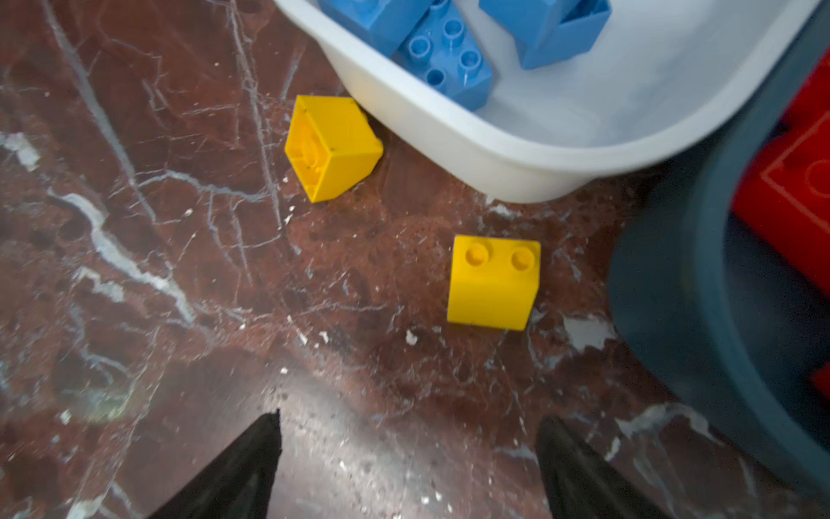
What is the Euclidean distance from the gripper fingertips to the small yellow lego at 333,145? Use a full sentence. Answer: From the fingertips, the distance to the small yellow lego at 333,145 comes to 10.5 cm.
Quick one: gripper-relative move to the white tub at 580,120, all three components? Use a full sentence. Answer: The three-part move needed to put the fingertips on the white tub at 580,120 is 8.0 cm right, 8.2 cm up and 8.5 cm forward.
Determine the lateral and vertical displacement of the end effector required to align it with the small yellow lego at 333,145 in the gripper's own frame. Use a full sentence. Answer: Aligning the claw with the small yellow lego at 333,145 in the tool frame takes 3.2 cm left and 7.4 cm up.
